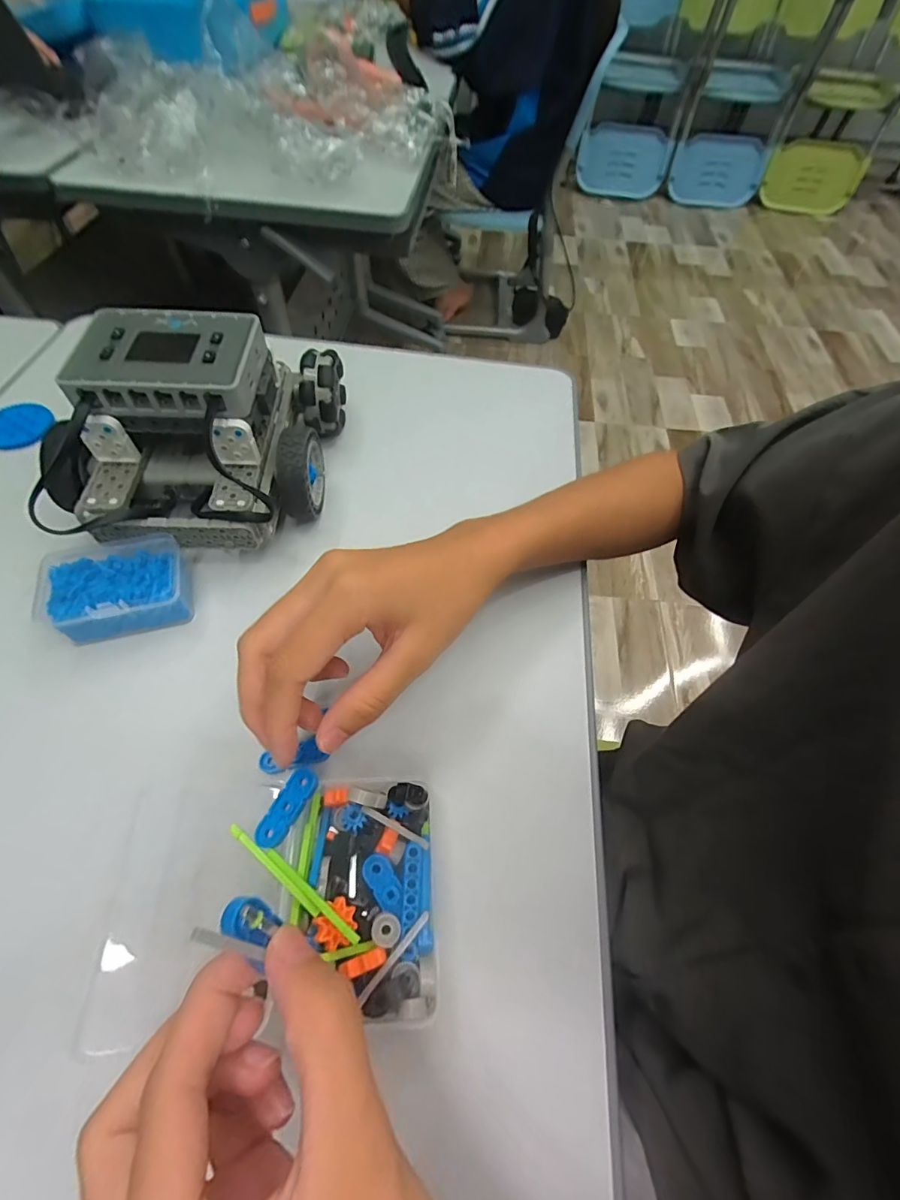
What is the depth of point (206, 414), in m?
0.279
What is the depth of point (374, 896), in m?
0.209
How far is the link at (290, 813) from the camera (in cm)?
22.7
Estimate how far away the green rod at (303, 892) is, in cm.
21.0
